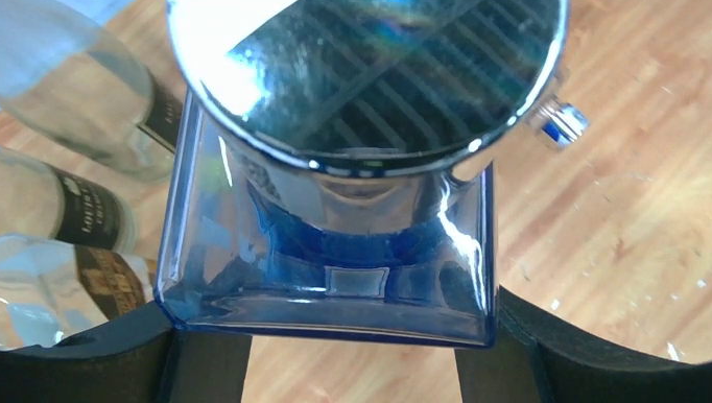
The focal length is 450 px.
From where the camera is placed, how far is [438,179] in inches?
2.52

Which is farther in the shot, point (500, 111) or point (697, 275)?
point (697, 275)

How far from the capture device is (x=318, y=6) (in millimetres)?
64

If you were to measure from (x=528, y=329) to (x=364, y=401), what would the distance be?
319 millimetres

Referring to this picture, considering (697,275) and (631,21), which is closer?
(697,275)

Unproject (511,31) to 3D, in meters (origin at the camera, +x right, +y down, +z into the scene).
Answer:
(0.022, -0.024, 0.063)

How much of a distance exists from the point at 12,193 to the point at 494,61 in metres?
0.30

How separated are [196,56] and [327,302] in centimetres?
5.0

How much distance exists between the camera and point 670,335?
37.0 centimetres

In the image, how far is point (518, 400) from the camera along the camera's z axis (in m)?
0.08

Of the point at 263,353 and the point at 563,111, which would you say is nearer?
the point at 563,111

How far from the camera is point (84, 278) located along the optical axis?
0.24m

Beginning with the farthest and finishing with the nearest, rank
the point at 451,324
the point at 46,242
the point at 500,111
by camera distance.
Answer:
the point at 46,242, the point at 451,324, the point at 500,111

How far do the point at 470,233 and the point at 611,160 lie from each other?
37.4 cm

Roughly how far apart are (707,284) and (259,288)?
0.43 m

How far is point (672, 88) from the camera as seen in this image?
41.5 centimetres

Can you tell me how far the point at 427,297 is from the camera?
0.290ft

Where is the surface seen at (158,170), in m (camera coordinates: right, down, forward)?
(-0.170, -0.026, 0.387)

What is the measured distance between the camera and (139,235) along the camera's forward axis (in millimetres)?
407

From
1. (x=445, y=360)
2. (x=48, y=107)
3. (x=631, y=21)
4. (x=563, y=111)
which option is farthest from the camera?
(x=631, y=21)

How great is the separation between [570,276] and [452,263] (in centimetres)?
33.9

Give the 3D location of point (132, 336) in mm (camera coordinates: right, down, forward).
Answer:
(-39, 23, 77)

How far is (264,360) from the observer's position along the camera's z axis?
380 mm
